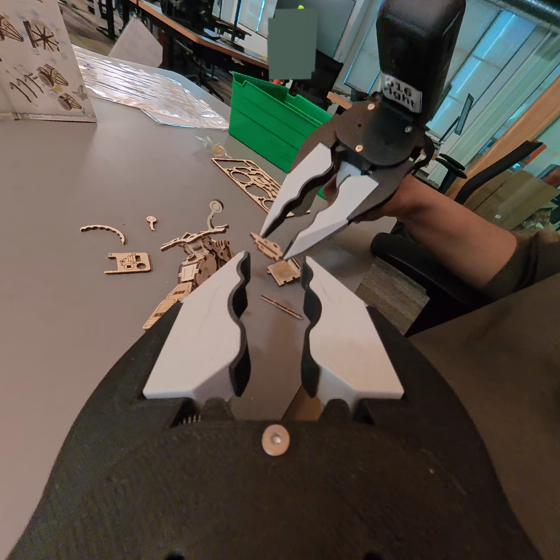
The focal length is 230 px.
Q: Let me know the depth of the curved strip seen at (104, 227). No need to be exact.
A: 0.21m
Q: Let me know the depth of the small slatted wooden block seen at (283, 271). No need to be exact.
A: 0.26m
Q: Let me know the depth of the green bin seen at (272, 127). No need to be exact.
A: 0.45m
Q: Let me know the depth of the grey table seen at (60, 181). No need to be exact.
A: 0.23m
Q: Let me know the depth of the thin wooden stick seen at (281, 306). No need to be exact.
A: 0.23m
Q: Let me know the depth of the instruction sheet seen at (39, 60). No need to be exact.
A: 0.27m
